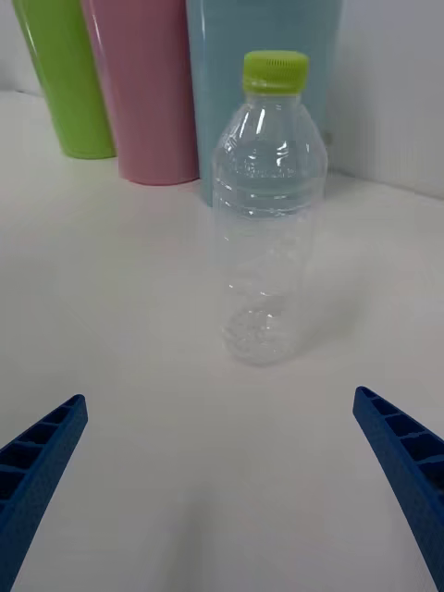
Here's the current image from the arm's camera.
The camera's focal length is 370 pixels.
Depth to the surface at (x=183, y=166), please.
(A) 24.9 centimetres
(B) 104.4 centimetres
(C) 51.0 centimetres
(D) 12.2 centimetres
C
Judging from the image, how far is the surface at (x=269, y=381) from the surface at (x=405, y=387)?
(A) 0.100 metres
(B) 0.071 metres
A
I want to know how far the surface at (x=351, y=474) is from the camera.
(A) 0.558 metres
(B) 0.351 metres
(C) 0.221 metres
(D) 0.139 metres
C
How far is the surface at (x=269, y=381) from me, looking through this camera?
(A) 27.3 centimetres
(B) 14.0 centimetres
A
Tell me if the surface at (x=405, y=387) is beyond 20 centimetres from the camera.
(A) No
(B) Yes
B
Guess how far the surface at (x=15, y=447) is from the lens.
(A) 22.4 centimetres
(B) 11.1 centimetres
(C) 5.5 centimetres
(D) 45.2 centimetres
B
